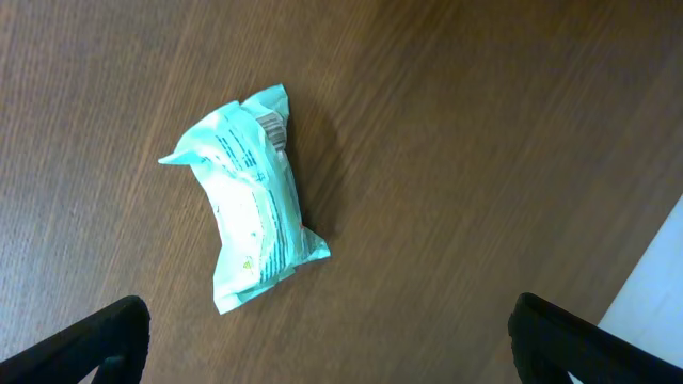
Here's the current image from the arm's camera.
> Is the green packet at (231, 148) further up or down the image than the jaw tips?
The green packet at (231, 148) is further up in the image.
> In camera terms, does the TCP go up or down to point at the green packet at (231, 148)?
It's up.
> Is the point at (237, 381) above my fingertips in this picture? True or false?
False.
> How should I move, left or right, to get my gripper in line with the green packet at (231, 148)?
Going by the photo, left.
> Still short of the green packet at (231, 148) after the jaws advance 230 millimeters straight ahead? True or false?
False.
